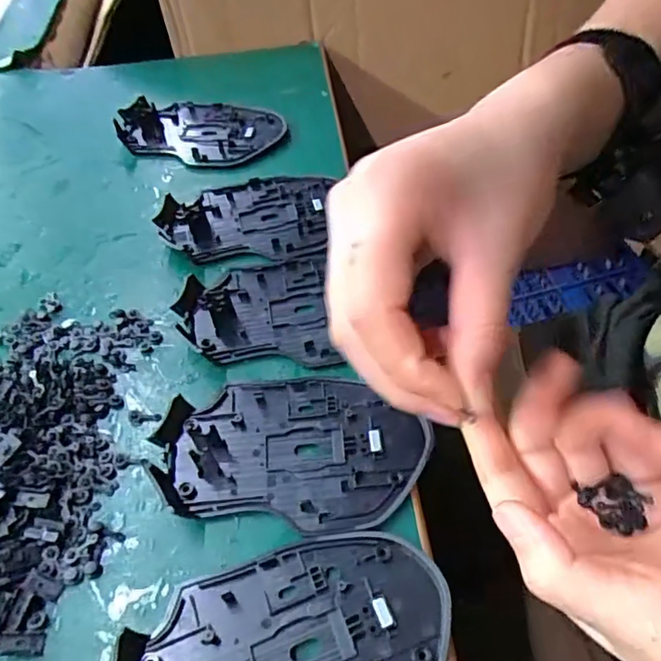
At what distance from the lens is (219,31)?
1.798 ft

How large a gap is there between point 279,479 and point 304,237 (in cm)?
15.3

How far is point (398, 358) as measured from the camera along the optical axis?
0.181 meters

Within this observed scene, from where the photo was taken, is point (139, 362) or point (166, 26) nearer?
point (139, 362)

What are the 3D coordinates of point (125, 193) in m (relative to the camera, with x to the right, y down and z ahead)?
(-0.133, -0.088, 0.378)

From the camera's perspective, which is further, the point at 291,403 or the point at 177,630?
the point at 291,403

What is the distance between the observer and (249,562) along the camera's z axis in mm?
217

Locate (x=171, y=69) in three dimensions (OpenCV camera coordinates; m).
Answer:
(-0.129, -0.211, 0.478)

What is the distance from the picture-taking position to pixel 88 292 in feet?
1.057

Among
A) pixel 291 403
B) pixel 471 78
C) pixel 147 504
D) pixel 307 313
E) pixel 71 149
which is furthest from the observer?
pixel 471 78

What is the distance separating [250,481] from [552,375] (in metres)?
0.132

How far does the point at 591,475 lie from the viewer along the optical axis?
0.232 m

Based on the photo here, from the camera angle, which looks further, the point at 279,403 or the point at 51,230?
the point at 51,230

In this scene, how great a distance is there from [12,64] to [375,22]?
0.304m

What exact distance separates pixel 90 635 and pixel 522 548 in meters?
0.160

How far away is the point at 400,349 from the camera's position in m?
0.180

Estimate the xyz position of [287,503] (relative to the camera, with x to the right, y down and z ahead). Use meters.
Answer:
(-0.018, 0.071, 0.231)

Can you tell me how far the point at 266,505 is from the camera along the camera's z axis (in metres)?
0.231

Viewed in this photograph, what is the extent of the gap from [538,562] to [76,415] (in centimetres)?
20.5

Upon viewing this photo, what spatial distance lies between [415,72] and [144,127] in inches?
9.46

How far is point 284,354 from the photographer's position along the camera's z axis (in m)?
0.283

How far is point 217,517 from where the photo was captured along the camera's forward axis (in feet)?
0.754

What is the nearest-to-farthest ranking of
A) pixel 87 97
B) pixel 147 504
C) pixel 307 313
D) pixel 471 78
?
pixel 147 504, pixel 307 313, pixel 87 97, pixel 471 78
